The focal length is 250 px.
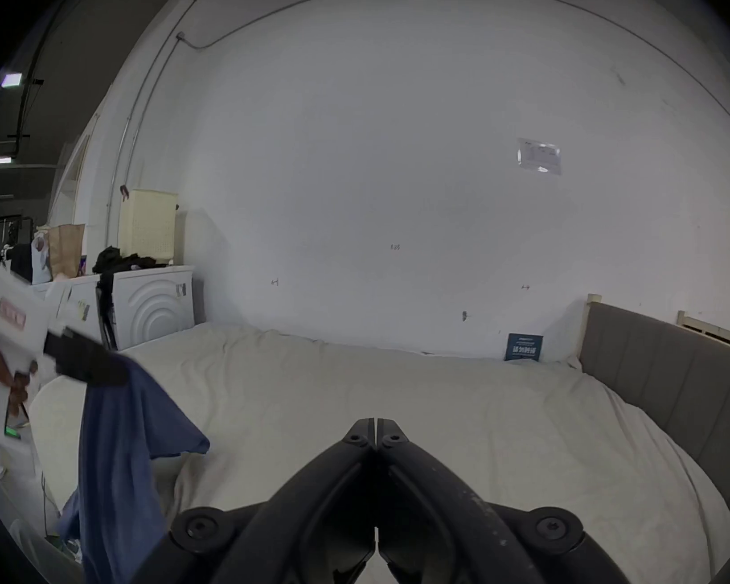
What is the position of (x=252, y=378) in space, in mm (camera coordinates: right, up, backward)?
(-361, -268, -727)

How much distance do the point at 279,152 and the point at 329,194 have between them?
17.33 inches

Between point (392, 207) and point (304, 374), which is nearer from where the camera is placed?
point (304, 374)

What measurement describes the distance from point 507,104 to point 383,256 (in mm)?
1018

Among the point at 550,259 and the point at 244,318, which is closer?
the point at 550,259

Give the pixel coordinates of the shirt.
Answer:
(124, 458)

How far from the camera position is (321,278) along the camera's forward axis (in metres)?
1.248

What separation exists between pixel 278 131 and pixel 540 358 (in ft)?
6.071

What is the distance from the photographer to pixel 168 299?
119.4 centimetres

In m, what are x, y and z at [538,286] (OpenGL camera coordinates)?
(0.773, 0.038, -0.962)

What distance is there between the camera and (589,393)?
1.845 feet

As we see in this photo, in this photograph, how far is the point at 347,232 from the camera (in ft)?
3.906

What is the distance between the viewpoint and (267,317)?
4.479 ft

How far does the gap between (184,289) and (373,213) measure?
120.8cm

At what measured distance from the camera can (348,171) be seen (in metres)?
1.162

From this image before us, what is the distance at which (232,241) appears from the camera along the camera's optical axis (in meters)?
1.403

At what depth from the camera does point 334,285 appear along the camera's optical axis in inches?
48.43

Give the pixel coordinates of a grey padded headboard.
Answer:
(692, 386)

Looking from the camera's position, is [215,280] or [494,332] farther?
[215,280]
